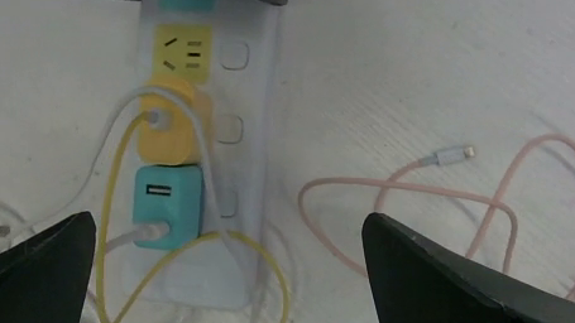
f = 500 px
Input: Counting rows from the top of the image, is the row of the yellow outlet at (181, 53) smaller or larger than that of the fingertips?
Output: Smaller
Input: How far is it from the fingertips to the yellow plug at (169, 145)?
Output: 101 mm
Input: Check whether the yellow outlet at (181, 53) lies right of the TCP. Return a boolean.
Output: False
